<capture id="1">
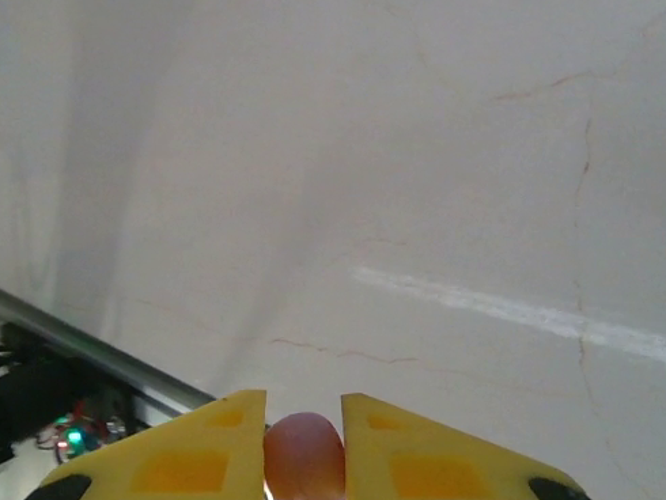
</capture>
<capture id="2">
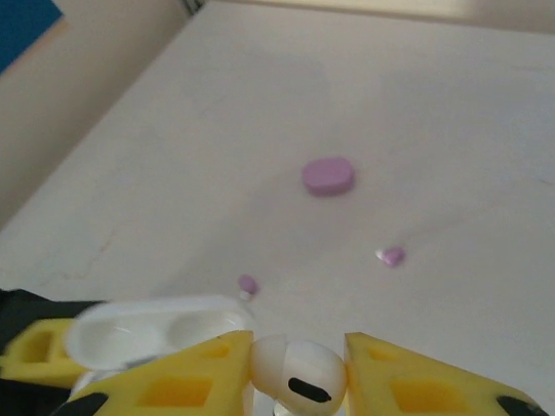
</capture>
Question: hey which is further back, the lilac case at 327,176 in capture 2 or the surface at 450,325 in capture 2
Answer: lilac case at 327,176 in capture 2

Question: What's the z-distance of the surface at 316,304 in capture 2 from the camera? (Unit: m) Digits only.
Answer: 0.413

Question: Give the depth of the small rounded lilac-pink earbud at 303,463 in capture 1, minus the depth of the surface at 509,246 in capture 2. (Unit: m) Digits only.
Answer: -0.298

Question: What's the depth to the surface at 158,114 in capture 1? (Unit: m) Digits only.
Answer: 0.329

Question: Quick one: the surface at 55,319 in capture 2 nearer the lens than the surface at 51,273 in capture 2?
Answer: yes

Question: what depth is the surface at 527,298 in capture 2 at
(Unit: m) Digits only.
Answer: 0.355

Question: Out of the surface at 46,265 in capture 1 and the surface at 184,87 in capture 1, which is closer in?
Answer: surface at 184,87 in capture 1

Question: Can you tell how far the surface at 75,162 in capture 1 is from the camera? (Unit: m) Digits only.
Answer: 0.392

